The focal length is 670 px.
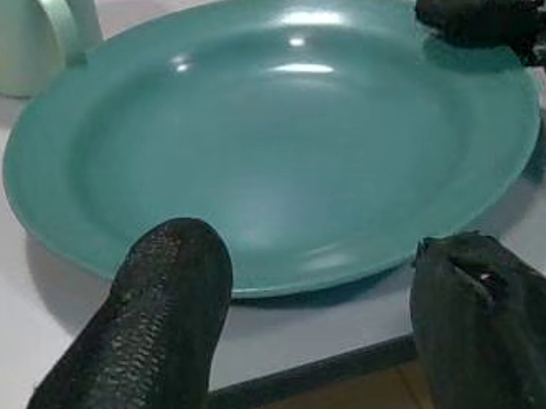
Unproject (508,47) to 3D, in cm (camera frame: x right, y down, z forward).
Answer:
(11.3, -7.5, 32.4)

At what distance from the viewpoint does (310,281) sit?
242 millimetres

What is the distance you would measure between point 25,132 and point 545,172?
24.2 cm

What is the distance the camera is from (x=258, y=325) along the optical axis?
25.2cm

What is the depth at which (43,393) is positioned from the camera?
6.6cm

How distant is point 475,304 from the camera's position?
0.249 ft

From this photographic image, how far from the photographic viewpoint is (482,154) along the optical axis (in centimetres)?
28.5

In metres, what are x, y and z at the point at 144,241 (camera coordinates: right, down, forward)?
(-0.017, 0.005, 0.088)

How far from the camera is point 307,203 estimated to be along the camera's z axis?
0.300m

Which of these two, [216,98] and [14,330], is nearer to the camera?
[14,330]

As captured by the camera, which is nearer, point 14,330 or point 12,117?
point 14,330

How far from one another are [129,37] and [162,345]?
0.344 m

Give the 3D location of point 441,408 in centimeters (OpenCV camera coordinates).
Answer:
(2.1, 2.5, 8.3)

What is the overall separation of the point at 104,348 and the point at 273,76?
0.324 metres

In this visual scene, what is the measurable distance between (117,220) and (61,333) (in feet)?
0.193

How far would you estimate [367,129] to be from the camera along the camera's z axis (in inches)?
13.14

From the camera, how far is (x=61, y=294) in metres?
0.273

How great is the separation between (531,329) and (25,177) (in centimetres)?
26.4

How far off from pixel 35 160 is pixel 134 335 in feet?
0.849

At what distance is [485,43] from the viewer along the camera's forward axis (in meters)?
0.328
